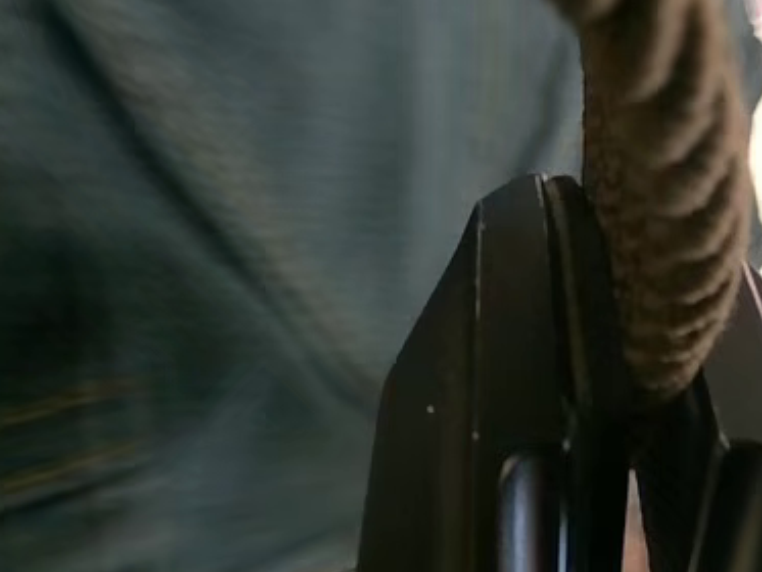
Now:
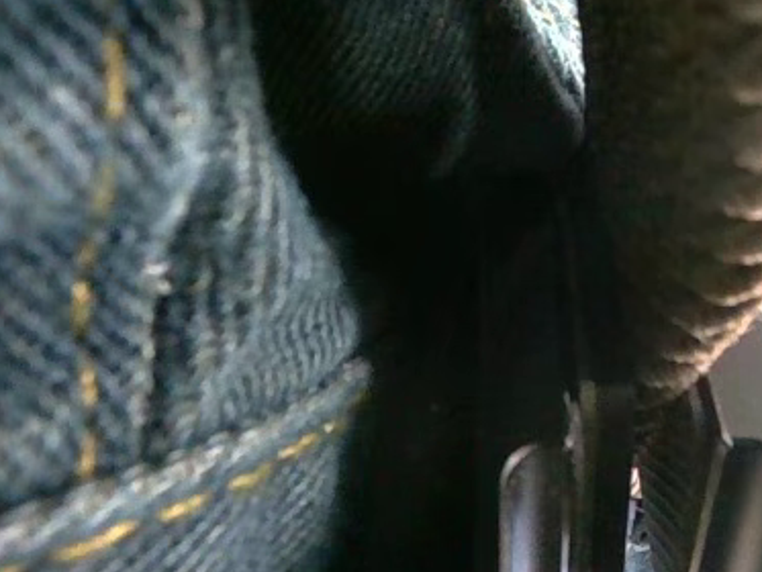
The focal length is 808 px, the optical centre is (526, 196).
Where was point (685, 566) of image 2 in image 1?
on the gripper
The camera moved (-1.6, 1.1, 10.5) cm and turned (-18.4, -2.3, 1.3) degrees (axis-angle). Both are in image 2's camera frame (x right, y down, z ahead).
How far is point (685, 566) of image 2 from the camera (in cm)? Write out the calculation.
Same point in image 1: it moves with the camera, so can't triangulate
Depth by eye ~ 6.6 cm
